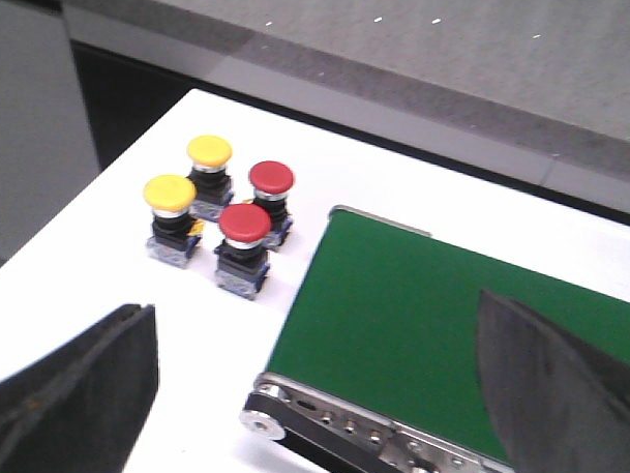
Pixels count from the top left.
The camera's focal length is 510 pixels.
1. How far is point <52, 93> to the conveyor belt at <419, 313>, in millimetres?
It's about 653 mm.
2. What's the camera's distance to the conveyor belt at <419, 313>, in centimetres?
Somewhere near 34.6 cm.
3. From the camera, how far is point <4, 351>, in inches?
Depth: 14.3 in.
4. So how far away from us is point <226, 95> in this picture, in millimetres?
Looks like 624 mm.
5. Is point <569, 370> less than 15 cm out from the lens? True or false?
True.
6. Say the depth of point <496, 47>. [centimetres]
54.7 cm.
